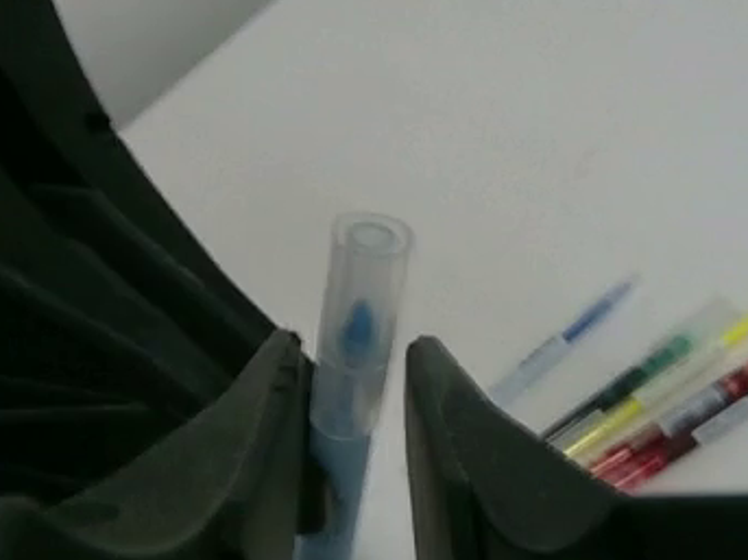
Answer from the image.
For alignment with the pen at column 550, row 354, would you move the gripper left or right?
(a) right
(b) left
a
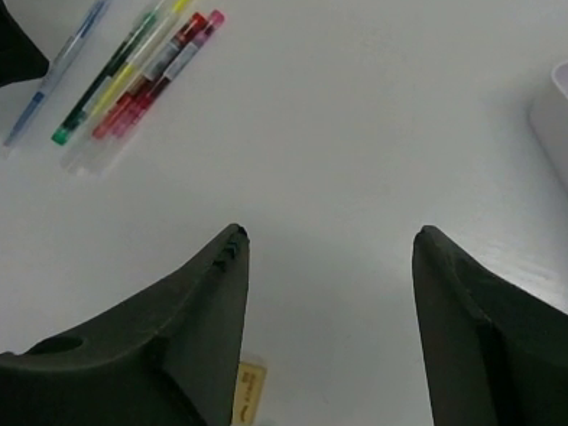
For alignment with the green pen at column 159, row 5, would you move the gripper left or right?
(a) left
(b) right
a
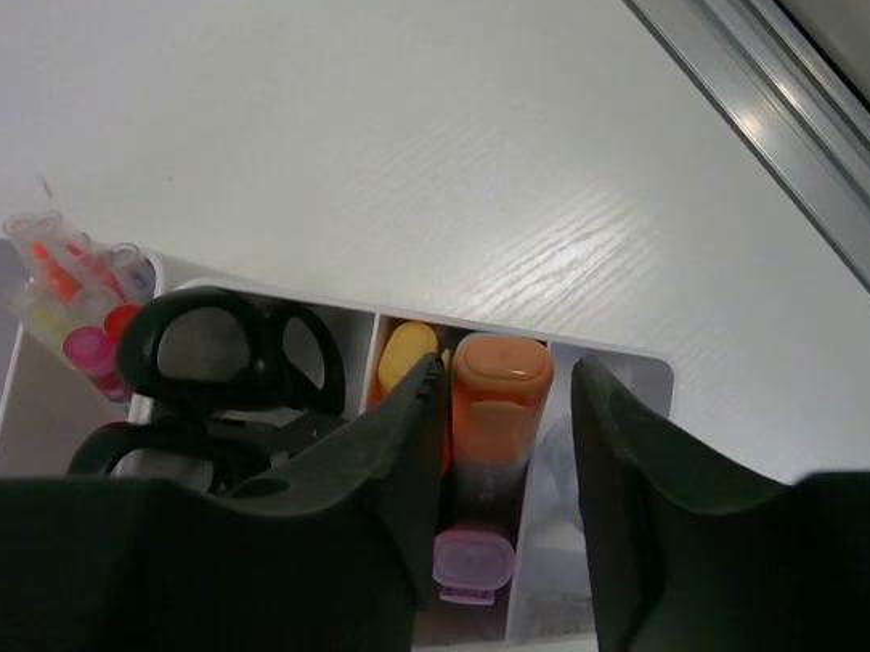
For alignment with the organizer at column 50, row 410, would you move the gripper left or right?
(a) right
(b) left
b
